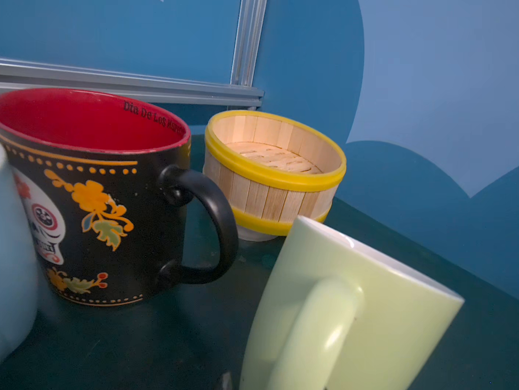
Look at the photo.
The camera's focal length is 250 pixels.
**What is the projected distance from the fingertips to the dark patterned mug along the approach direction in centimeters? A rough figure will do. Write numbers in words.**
five centimetres

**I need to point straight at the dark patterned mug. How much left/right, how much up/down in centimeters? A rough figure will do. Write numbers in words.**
left by seven centimetres, up by five centimetres

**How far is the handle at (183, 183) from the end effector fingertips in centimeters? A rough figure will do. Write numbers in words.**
nine centimetres

